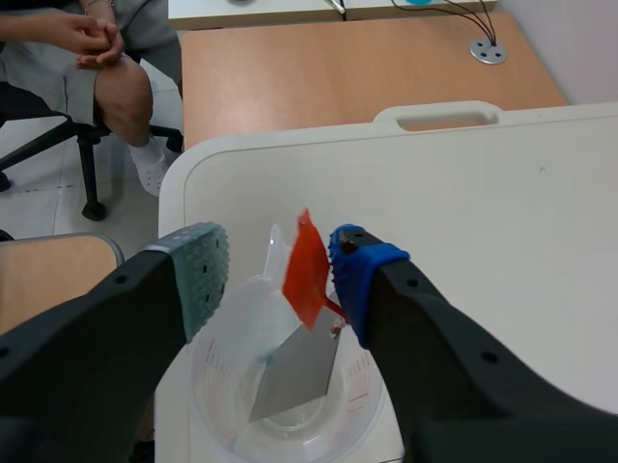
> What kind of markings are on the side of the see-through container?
Red printed measuring lines
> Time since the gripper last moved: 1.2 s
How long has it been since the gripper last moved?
It has been 1.2 s since the gripper last moved.
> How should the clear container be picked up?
Grip it gently by its sides and keep it upright so nothing inside tips out.
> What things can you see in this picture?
There is a clear container with a flat grey piece in it, an orange-red object, a white table, wooden surfaces, some cables, a seated person and two gripper fingers.
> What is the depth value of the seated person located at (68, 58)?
792 millimetres
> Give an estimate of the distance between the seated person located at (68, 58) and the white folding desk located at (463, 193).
870 millimetres
